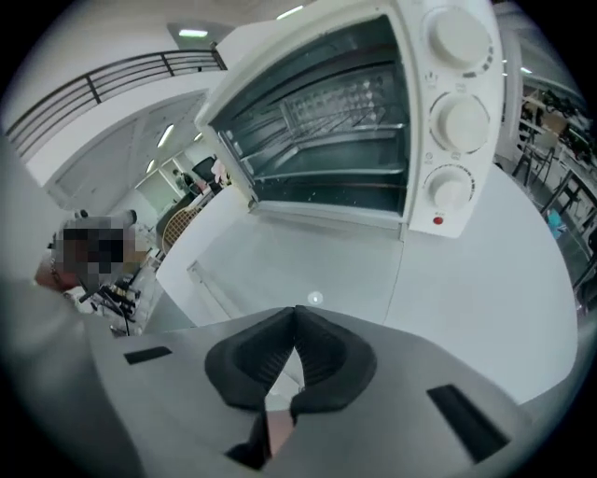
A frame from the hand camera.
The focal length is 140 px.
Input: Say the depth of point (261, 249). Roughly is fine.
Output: Close to 0.28 m.
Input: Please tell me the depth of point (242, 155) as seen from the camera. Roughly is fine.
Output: 0.29 m, roughly.
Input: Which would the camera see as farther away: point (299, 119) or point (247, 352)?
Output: Point (299, 119) sits farther back.
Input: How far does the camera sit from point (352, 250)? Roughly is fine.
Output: Roughly 0.19 m from the viewpoint.
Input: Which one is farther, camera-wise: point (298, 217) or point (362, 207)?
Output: Point (298, 217), I'd say.
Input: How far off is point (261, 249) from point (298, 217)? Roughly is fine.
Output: Approximately 0.10 m.
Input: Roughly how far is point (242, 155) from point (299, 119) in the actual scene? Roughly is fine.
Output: Estimated: 0.18 m.
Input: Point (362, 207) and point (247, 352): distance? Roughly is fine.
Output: 0.22 m or so.
